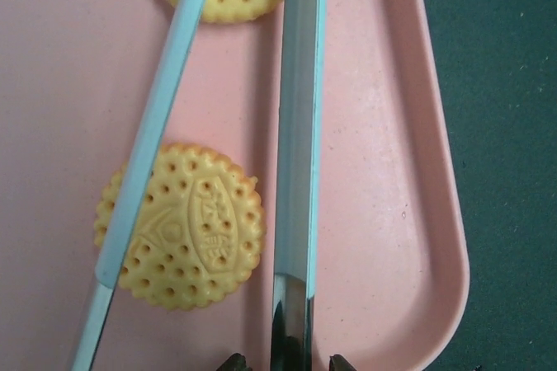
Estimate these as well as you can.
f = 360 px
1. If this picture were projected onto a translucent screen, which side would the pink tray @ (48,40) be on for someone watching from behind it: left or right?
right
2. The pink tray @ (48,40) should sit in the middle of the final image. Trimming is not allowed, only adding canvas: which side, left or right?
left
